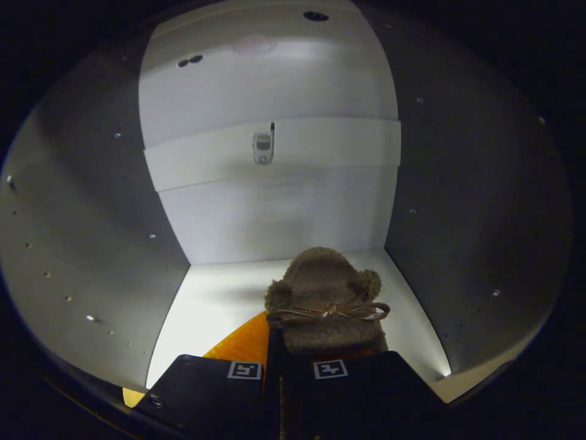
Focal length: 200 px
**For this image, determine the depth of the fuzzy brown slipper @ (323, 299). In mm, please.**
The depth is 123 mm.

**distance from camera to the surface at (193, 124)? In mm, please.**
About 201 mm from the camera.

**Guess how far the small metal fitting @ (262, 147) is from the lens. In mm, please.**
Looks like 228 mm.

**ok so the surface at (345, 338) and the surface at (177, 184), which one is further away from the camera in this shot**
Looks like the surface at (177, 184).

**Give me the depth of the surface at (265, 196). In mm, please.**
263 mm.

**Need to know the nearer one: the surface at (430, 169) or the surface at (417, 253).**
The surface at (430, 169), by the look of it.

